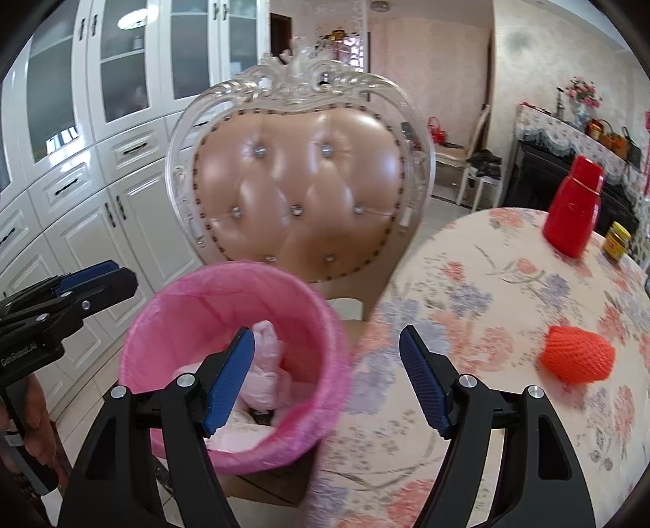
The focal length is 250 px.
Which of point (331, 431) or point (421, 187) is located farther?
point (421, 187)

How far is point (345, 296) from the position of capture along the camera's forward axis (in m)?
0.618

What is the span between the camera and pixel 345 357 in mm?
203

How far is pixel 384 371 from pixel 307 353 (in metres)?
0.133

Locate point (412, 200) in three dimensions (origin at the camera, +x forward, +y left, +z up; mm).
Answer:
(474, -173, 137)

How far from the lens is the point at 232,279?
12.01 inches

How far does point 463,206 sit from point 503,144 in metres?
0.828

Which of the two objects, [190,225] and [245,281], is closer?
[245,281]

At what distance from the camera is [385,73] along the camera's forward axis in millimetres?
2945

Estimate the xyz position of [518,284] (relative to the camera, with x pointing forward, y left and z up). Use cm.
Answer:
(32.1, -31.3, -2.6)

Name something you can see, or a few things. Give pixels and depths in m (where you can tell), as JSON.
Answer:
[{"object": "red flask", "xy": [575, 215]}, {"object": "small jar", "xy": [617, 241]}, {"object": "orange foam net", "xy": [575, 359]}, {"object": "table", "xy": [487, 292], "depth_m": 0.312}]

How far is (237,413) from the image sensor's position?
0.285 meters

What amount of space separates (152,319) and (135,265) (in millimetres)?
1081

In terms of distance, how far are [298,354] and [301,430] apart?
0.206 meters

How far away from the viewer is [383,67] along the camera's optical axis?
9.484ft

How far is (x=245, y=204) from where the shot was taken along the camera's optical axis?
1.487 ft

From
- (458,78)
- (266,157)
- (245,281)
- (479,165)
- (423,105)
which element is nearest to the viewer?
(245,281)

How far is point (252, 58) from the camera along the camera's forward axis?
1.107 m
